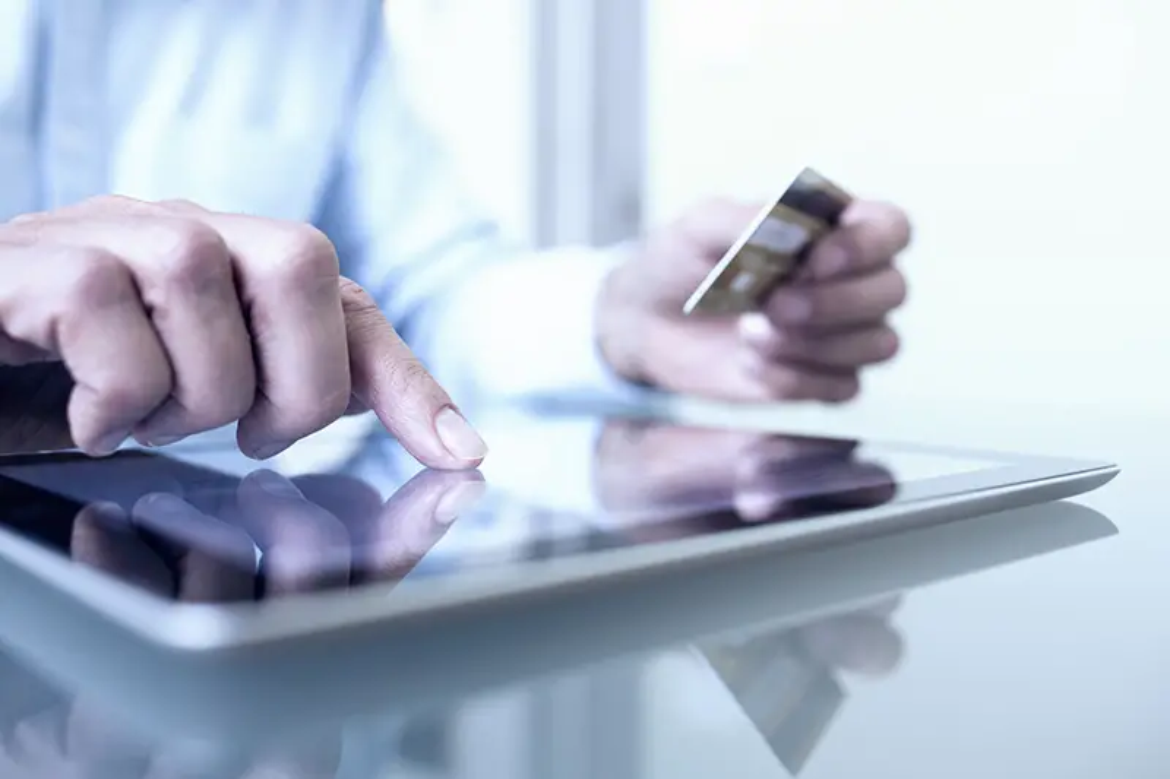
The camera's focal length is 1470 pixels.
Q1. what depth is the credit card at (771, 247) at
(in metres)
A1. 0.519 meters

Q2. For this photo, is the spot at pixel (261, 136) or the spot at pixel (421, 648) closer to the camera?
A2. the spot at pixel (421, 648)

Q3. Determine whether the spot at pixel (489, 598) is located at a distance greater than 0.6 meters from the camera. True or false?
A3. false

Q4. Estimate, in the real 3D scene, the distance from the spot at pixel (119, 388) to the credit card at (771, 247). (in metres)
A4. 0.258 meters

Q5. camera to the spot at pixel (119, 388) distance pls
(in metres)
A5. 0.334 meters

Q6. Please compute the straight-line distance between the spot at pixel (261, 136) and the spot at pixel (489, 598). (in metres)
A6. 0.555 meters

